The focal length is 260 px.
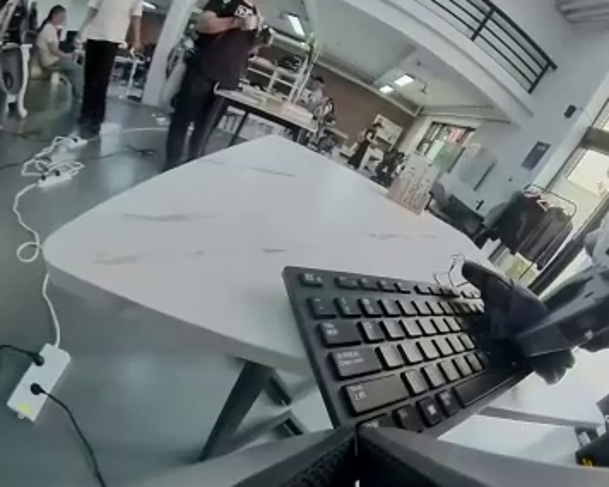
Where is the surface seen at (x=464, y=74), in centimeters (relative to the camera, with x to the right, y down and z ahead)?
(220.6, -265.5, 318.8)

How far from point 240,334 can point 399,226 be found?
406 millimetres

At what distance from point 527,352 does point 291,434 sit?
2.606 ft

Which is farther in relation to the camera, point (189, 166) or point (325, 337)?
point (189, 166)

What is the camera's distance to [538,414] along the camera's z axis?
15.8 cm

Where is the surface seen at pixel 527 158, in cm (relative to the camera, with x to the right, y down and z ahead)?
(315.7, -144.2, 296.6)

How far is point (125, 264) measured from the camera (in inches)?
5.72

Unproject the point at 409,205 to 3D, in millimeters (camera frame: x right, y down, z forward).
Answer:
(276, -108, 660)

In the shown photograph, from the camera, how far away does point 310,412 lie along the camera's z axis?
2.627 feet

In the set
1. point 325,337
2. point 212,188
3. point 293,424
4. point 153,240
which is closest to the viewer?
point 325,337

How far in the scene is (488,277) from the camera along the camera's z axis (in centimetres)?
22.7

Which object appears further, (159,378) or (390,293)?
(159,378)

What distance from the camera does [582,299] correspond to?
141 millimetres

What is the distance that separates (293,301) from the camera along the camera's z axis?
148 mm

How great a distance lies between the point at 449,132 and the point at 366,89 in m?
1.792

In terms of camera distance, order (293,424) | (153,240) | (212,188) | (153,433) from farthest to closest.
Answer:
1. (293,424)
2. (153,433)
3. (212,188)
4. (153,240)

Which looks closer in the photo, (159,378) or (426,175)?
(426,175)

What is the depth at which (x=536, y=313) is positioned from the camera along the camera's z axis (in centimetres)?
18.5

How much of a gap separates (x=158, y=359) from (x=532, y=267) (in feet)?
12.498

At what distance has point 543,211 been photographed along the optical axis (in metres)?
2.203

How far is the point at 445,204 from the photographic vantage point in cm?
370.9

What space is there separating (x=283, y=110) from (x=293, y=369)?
1.957 meters

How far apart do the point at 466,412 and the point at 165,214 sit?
264 mm
